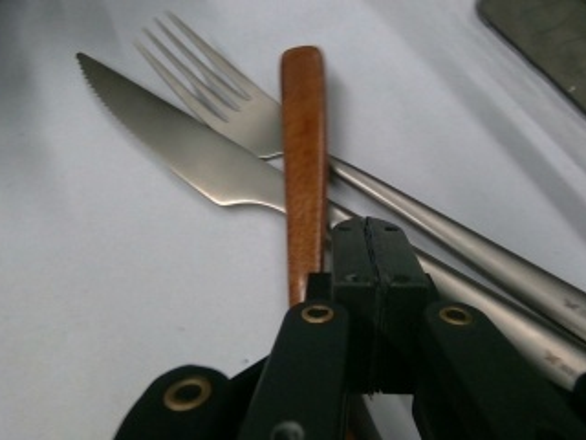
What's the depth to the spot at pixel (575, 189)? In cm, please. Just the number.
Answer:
11.4
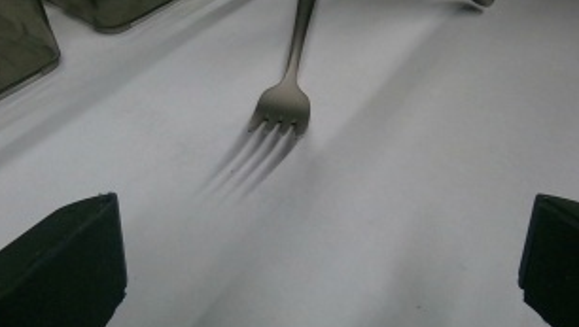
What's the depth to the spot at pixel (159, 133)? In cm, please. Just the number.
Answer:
16.7
